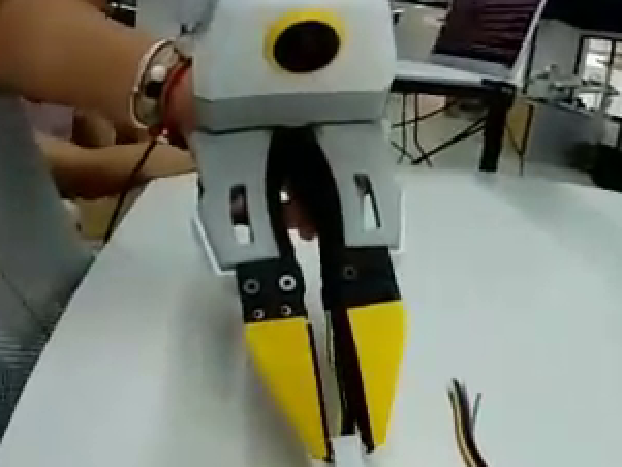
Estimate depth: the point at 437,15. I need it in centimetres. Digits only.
553.3

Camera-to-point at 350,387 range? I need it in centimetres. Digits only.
14.2

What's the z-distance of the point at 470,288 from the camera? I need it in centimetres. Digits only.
30.9

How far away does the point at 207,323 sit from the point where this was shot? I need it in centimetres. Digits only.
25.5

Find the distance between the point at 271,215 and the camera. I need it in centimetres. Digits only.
16.1

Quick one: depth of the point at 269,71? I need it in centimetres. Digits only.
14.6

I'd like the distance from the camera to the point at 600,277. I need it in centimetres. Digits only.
34.5

